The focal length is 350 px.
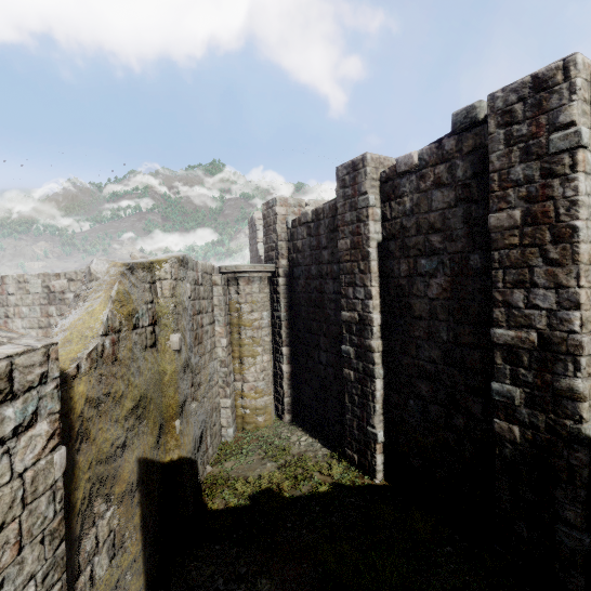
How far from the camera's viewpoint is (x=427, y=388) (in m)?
7.94

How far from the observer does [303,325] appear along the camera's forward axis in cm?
1246

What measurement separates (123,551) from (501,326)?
7282mm

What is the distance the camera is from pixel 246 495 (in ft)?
28.8

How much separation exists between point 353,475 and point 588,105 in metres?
9.00

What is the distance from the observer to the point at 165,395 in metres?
6.92

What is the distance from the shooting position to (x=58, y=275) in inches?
483

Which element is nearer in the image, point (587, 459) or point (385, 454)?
point (587, 459)

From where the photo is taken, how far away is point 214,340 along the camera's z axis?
1177 cm

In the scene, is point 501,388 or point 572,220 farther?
point 501,388

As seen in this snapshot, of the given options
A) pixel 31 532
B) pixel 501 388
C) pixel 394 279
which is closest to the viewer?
pixel 31 532

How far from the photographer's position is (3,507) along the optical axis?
282 centimetres

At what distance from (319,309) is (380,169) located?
4.65 m

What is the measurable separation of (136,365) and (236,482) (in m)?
5.38

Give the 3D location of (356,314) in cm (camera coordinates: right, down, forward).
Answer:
(162, 52, 929)

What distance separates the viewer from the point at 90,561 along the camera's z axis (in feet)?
14.5

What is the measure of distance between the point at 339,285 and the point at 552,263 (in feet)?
18.9

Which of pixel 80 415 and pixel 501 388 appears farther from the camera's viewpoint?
pixel 501 388

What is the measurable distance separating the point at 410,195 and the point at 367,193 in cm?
110

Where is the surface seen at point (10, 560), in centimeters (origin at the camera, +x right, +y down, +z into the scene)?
(-250, 232, 288)

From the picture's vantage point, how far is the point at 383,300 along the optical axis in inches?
353

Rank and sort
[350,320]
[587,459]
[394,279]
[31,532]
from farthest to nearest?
[350,320]
[394,279]
[587,459]
[31,532]

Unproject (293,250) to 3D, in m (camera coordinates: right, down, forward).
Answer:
(-0.08, -1.64, 12.89)
